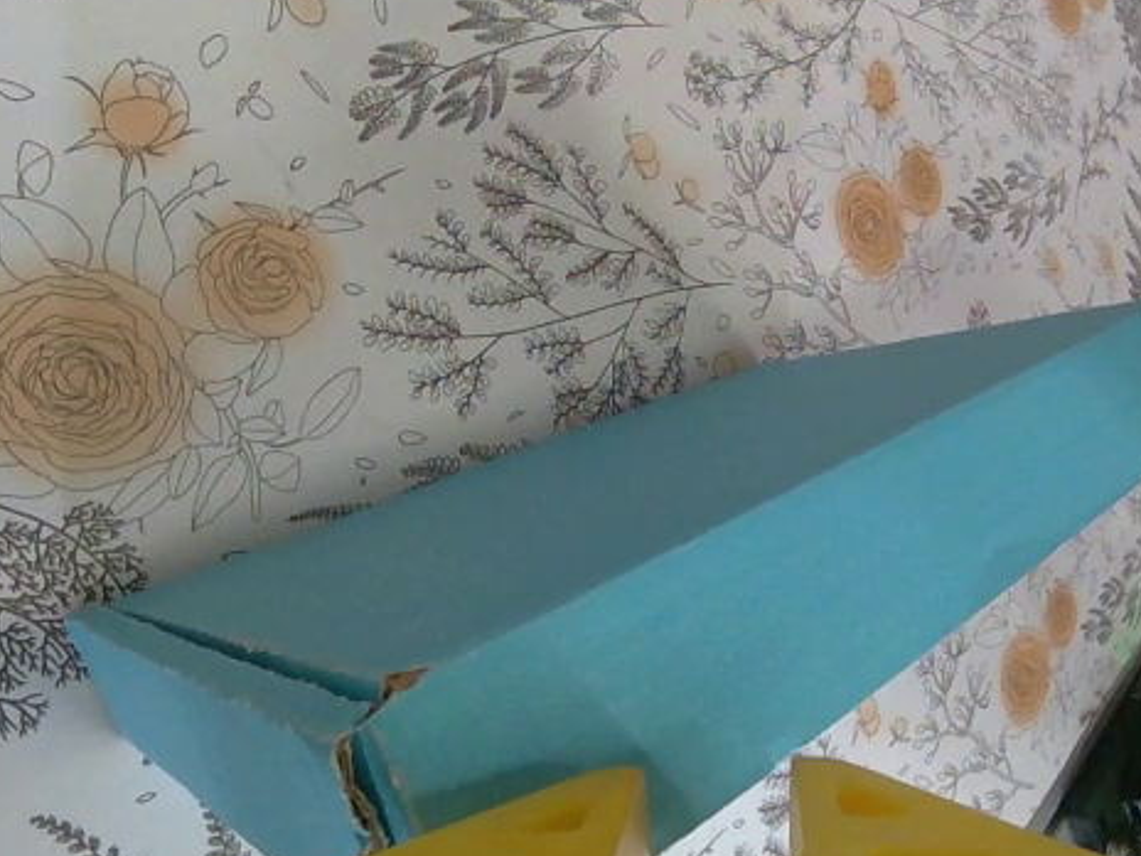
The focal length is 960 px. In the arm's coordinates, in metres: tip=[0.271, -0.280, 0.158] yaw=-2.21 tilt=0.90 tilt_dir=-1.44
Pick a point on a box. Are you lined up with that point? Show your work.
Box: at (734, 532)
Going straight down, the gripper lands at: (245, 691)
Offset right in the image ≈ 0.019 m
Offset up in the image ≈ 0.029 m
Image right, in the arm's axes = (cos(yaw), sin(yaw)) = (cos(-2.21), sin(-2.21)) = (-0.597, -0.803)
Image up, in the arm's axes = (-sin(yaw), cos(yaw)) = (0.803, -0.597)
Move = offset right * image right + offset up * image up = 0.019 * (-0.597, -0.803) + 0.029 * (0.803, -0.597) = (0.012, -0.033) m
New position = tip + move = (0.271, -0.280) + (0.012, -0.033) = (0.283, -0.313) m
Distance to move = sqrt(0.012^2 + (-0.033)^2) = 0.035 m
Lined up (within 0.02 m)? 0.035 >= 0.02, so no
